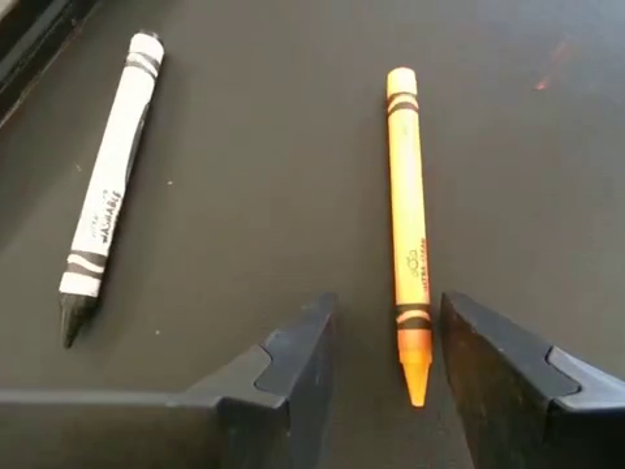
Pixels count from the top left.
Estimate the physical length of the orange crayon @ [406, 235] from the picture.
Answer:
approximately 9.4 cm
